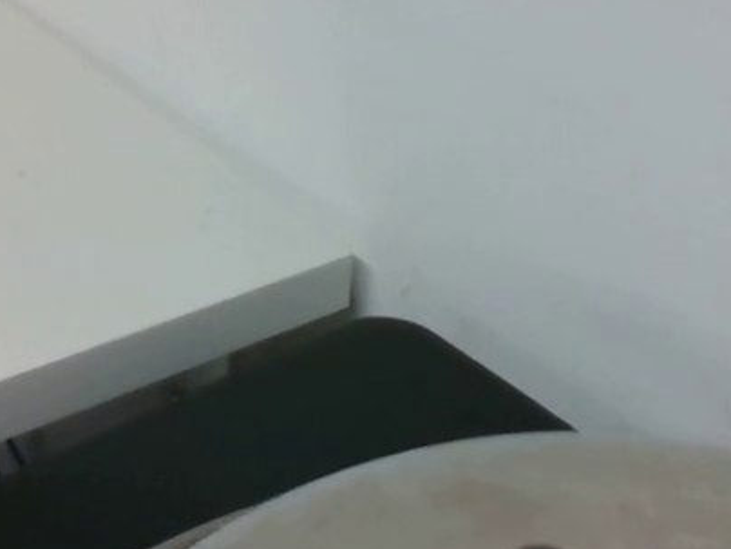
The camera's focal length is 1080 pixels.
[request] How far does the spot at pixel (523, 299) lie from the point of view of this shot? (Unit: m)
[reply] 0.486
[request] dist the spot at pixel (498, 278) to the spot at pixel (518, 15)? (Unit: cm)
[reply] 11.8
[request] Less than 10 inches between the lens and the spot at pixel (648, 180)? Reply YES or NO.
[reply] NO
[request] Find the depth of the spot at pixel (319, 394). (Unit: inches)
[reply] 18.4
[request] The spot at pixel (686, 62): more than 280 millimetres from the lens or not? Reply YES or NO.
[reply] YES
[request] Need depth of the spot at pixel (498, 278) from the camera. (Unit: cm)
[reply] 49.4
